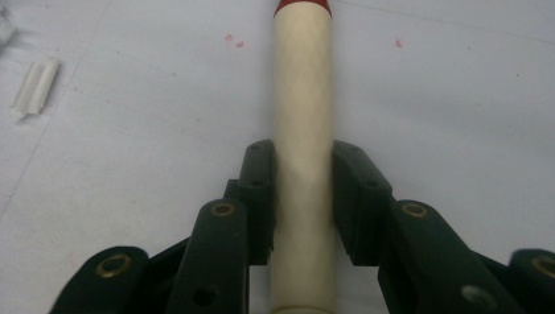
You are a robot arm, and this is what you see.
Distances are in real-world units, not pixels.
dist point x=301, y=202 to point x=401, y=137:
5.9 centimeters.
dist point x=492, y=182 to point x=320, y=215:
7.9 centimeters.
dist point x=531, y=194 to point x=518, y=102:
4.0 centimeters.
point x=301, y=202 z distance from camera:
8.4 centimeters.
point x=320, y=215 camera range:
8.4 centimeters.
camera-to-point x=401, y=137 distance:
11.8 centimeters.
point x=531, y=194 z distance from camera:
11.2 centimeters.
